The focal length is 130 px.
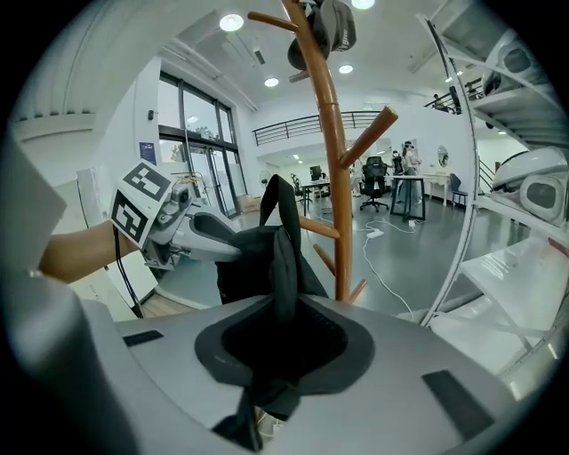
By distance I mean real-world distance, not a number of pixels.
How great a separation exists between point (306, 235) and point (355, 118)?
5426 mm

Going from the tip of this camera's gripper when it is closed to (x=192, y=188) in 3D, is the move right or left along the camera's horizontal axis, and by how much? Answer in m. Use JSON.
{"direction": "left", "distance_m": 2.302}

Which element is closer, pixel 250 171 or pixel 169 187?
pixel 169 187

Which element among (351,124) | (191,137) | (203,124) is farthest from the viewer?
(351,124)

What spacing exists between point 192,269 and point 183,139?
3105 mm

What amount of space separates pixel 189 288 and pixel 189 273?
38.9 centimetres

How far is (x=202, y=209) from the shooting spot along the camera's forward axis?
198 mm

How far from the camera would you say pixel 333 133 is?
161mm

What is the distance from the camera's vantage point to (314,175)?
13.531 ft

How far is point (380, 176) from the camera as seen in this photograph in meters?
2.299

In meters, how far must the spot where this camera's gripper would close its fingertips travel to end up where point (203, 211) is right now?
0.177

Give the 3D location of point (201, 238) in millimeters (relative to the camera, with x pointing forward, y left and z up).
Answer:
(163, 117, -14)

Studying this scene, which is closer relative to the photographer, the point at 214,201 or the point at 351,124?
the point at 214,201

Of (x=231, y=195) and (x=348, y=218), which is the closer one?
(x=348, y=218)

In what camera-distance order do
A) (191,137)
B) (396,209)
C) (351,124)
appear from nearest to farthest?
(396,209) → (191,137) → (351,124)

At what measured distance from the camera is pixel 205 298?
112.5cm

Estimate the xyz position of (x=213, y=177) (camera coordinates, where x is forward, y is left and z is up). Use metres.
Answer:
(3.544, 2.193, 1.510)

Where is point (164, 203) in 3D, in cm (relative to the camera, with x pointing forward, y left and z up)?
(13.8, 16.3, 3.2)

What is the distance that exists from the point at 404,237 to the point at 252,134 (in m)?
6.267

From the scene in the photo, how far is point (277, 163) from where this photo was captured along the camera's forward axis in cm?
552.3

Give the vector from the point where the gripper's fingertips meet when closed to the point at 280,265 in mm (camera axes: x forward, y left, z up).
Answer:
(1, -1, 23)

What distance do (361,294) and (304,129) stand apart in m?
5.938

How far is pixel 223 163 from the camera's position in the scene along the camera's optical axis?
157.47 inches

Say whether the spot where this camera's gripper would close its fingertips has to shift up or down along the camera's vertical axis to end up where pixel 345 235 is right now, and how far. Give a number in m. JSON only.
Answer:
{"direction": "up", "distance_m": 0.042}

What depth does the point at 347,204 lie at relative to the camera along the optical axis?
0.636 ft

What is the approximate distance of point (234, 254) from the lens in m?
0.179

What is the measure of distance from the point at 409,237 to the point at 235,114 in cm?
636.9
